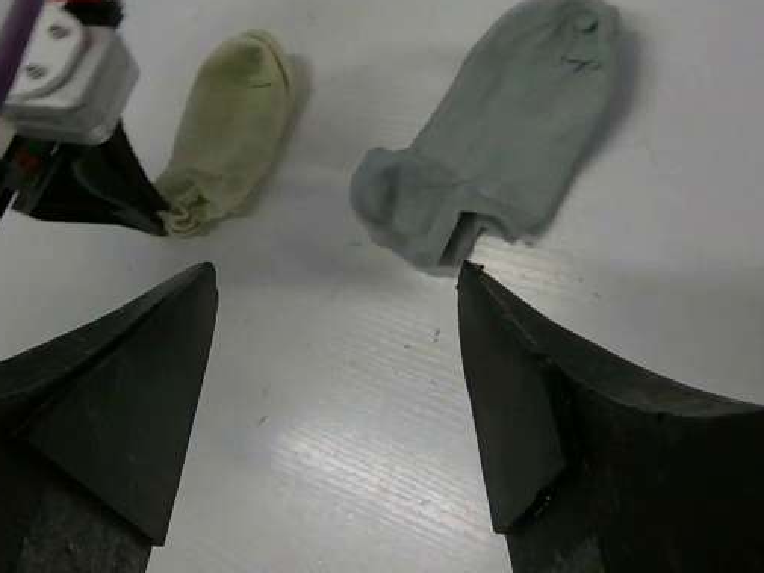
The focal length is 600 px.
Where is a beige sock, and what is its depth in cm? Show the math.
Position in the image: (238, 112)
Edges: (190, 235), (268, 33)
Span in the image = sqrt((268 - 190)^2 + (235 - 33)^2) = 217 px
Actual span ≈ 13.7 cm
Distance = focal length * actual span / span in the image = 600 * 13.7 / 217 = 37.9 cm
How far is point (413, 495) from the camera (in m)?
0.274
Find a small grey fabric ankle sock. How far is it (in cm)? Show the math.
Position in the image: (492, 161)
Edges: (394, 252), (618, 22)
Span in the image = sqrt((618 - 394)^2 + (252 - 22)^2) = 321 px
Actual span ≈ 14.9 cm
Distance = focal length * actual span / span in the image = 600 * 14.9 / 321 = 27.9 cm
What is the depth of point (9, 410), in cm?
6.4
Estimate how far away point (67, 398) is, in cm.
7.6
